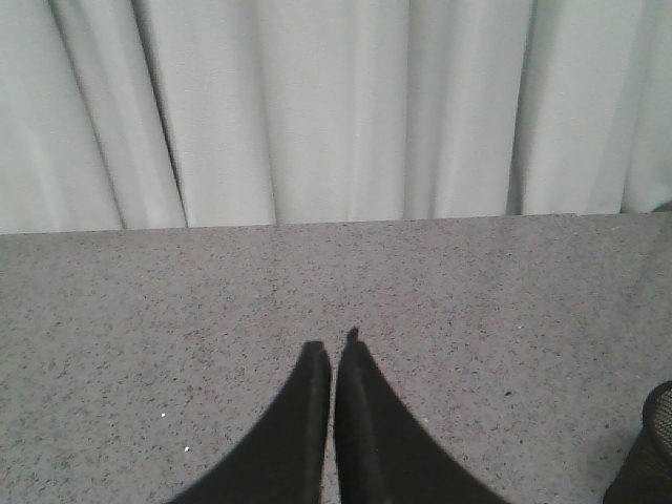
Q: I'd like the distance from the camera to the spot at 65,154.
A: 0.55 meters
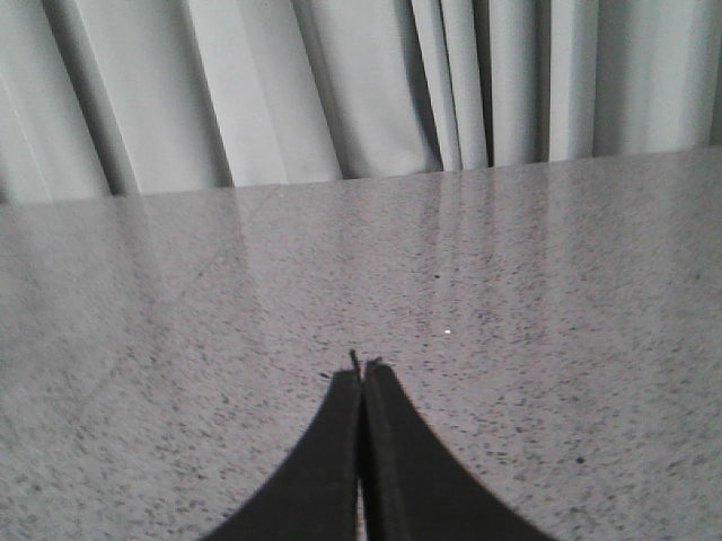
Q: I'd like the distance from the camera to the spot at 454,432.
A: 0.24 meters
